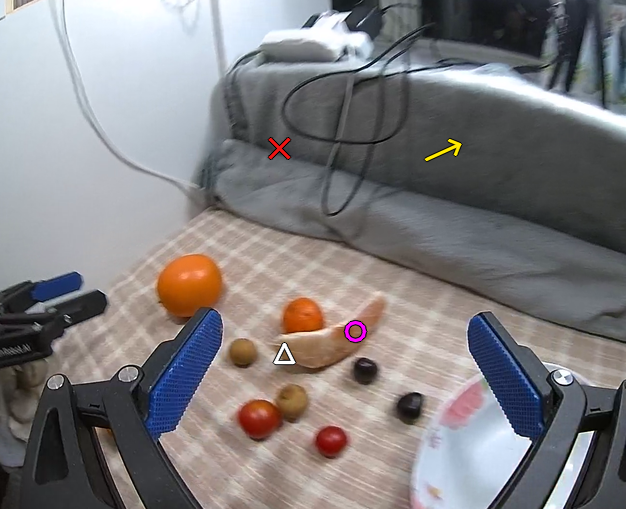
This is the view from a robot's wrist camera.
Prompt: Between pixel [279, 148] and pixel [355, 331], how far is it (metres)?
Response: Approx. 0.288 m.

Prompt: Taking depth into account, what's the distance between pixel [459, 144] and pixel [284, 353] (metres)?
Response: Approx. 0.256 m.

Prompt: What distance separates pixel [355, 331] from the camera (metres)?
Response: Approx. 0.242 m.

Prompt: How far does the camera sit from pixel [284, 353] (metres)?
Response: Approx. 0.227 m.

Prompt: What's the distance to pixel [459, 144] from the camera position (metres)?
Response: Approx. 0.261 m.

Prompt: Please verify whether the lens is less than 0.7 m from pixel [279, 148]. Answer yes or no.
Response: Yes.

